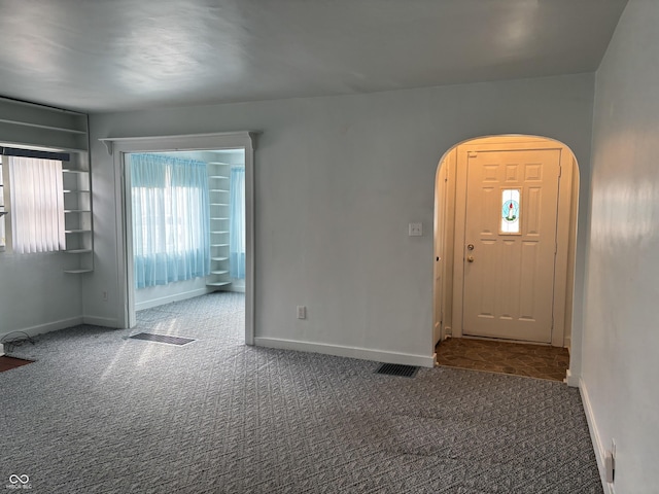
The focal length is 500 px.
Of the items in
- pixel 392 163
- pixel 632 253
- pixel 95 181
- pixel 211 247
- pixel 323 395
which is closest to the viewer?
pixel 632 253

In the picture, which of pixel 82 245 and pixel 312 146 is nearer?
pixel 312 146

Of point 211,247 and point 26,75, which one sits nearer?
point 26,75

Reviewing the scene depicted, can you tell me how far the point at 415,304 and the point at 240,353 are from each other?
5.65 ft

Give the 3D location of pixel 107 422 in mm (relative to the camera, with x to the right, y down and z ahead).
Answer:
(-1440, 1140, 3240)

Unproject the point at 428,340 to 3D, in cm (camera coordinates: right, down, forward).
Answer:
(87, 81, 436)

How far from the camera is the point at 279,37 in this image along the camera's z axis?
9.61 ft

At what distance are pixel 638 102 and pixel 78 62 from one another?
3411 millimetres

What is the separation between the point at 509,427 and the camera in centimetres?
318

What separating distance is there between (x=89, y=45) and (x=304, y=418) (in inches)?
108

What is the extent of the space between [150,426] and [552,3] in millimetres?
3317

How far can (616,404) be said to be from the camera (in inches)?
89.7

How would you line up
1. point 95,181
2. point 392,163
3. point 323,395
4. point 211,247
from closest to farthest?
point 323,395
point 392,163
point 95,181
point 211,247

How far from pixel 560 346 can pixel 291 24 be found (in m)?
4.15

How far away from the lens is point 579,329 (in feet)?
12.6

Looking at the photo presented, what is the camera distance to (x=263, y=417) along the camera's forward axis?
3344 millimetres

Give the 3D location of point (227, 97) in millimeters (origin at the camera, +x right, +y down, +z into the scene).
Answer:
(-947, -1385, 4613)

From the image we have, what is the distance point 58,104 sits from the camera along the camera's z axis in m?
5.08

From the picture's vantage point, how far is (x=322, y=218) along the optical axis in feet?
15.3

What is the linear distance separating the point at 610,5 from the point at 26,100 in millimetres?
4993

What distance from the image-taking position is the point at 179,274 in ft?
24.2

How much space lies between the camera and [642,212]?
191 centimetres

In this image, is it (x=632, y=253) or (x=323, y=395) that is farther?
(x=323, y=395)
